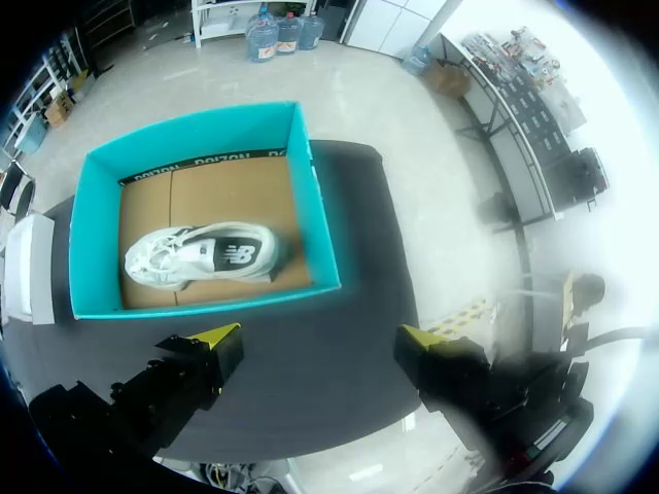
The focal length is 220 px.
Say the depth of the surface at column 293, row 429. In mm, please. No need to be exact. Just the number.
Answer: 328
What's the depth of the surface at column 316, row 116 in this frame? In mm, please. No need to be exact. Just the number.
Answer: 1388
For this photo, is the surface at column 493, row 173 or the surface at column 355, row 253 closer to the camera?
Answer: surface at column 355, row 253
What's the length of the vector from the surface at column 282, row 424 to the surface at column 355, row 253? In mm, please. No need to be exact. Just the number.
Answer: 385
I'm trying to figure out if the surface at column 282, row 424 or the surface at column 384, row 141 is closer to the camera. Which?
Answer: surface at column 282, row 424
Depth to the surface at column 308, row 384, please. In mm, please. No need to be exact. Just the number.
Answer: 356
